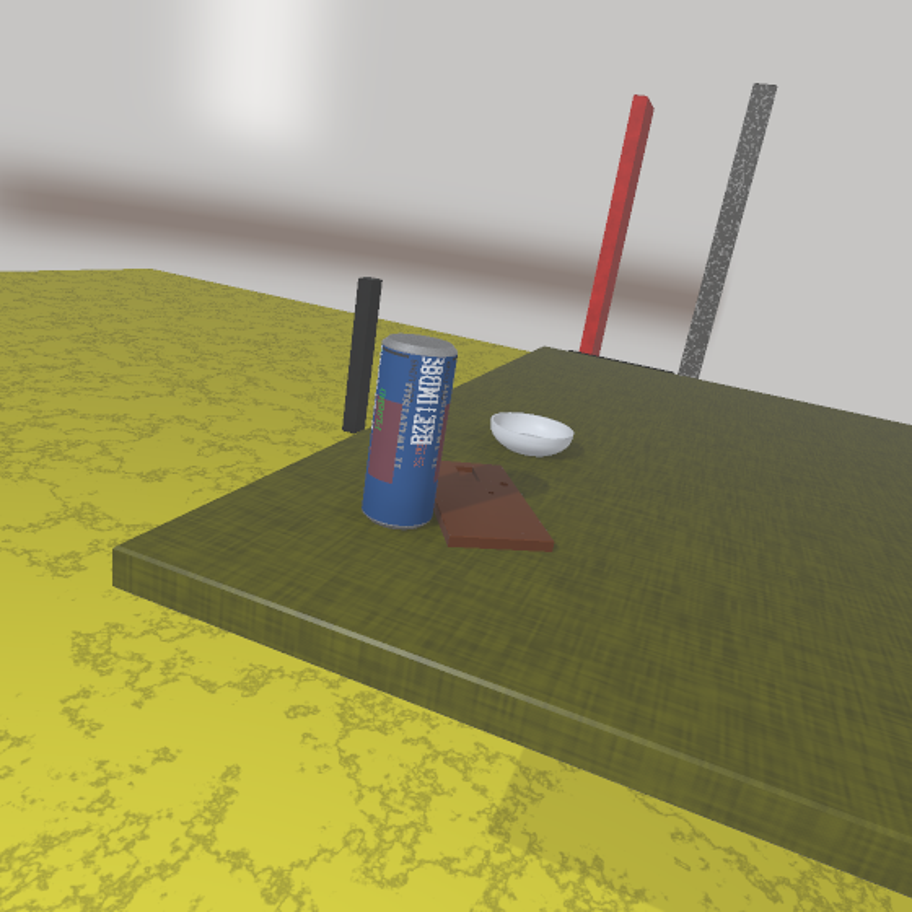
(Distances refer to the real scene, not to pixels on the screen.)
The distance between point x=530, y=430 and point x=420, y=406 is 317 mm.
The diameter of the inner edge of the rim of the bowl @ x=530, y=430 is 83 mm.
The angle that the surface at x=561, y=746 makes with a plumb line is 0°.
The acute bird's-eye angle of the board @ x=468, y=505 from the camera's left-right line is 79°.
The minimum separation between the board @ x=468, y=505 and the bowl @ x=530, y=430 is 57 mm.
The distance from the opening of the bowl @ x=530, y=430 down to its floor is 20 mm.
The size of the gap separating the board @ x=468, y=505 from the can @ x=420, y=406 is 4 mm.
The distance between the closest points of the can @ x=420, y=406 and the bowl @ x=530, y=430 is 181 mm.
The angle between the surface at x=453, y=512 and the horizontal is 0°.
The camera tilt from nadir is 71°.
